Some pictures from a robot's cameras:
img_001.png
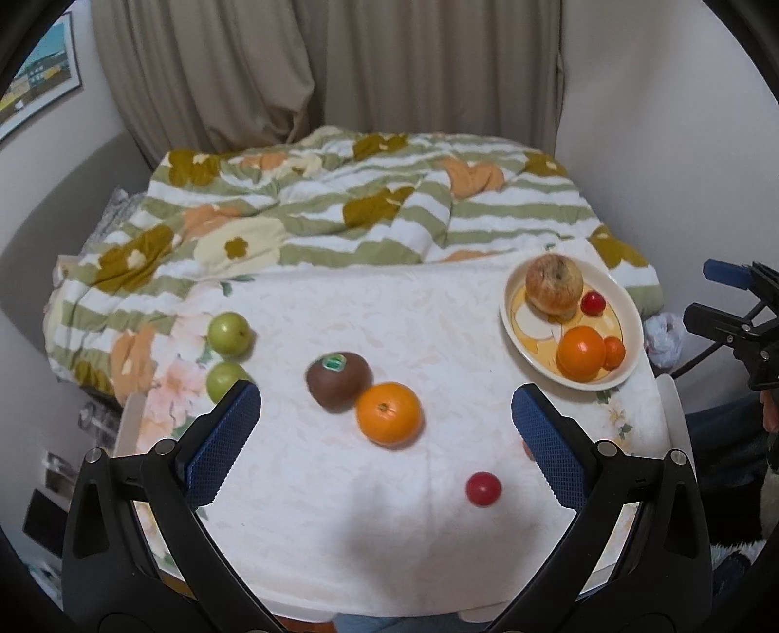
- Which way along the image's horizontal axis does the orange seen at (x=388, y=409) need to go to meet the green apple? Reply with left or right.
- Left
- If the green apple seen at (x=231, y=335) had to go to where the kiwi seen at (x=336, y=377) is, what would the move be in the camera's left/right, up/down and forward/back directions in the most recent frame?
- Right by 5.1 inches, down by 1.2 inches, back by 1.5 inches
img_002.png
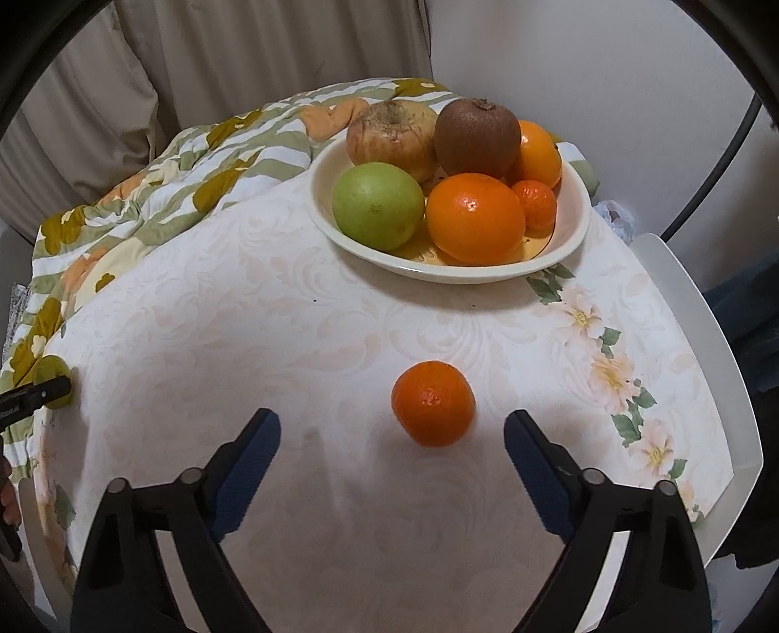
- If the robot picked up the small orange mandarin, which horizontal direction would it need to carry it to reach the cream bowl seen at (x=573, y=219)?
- Right
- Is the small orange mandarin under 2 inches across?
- Yes
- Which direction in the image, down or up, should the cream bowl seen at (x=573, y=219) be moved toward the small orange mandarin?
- Down
